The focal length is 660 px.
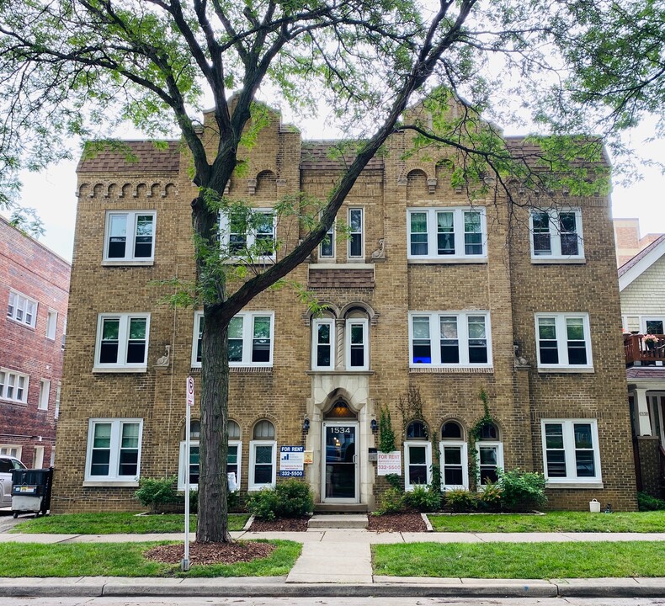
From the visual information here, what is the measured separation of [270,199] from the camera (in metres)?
19.8

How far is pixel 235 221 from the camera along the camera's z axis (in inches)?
443

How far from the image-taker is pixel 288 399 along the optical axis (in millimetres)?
18297

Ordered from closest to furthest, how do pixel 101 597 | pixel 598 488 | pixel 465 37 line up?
1. pixel 101 597
2. pixel 465 37
3. pixel 598 488

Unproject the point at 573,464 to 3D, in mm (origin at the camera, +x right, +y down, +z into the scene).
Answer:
(6631, 4433, 18156)

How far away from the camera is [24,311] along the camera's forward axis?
1128 inches

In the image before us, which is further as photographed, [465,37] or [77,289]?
[77,289]

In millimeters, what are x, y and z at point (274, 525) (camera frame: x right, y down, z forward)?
(-1358, 5242, 15547)

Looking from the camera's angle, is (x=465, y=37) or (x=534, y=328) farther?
(x=534, y=328)

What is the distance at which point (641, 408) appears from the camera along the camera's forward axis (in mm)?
19812

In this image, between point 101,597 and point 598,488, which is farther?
point 598,488

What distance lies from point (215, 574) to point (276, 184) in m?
12.4

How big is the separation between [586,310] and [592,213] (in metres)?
2.92

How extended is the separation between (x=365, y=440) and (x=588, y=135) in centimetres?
959

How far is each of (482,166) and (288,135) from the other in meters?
6.78

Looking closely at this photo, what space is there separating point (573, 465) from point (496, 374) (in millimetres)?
3256

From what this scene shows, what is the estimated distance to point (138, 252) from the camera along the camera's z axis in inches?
779

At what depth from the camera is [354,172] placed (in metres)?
12.5

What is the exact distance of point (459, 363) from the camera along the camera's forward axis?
18.6m

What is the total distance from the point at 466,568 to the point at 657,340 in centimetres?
1270

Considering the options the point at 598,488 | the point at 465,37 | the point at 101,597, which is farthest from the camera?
the point at 598,488

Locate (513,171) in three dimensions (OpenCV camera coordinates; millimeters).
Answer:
(3850, -2809, 14078)

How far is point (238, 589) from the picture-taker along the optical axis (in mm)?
9578
